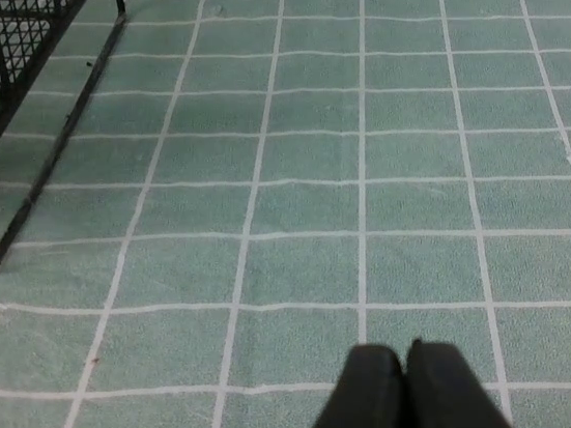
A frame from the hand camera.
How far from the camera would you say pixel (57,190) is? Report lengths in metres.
0.43 metres
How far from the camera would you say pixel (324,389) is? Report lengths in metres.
0.33 metres
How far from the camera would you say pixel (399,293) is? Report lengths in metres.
0.36 metres
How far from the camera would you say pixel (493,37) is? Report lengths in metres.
0.52 metres
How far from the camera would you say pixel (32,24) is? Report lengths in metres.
0.49 metres
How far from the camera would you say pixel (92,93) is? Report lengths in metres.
0.50 metres
